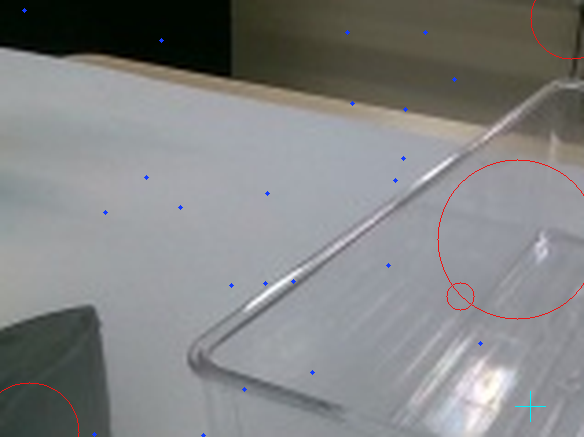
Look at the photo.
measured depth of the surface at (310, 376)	0.198m
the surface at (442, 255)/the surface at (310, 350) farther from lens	The surface at (442, 255)
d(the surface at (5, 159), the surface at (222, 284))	0.204m
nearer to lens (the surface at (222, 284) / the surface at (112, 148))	The surface at (222, 284)
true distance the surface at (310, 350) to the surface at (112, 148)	0.327m
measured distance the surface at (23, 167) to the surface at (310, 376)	0.317m
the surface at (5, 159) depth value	0.483m
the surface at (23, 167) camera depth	0.470m
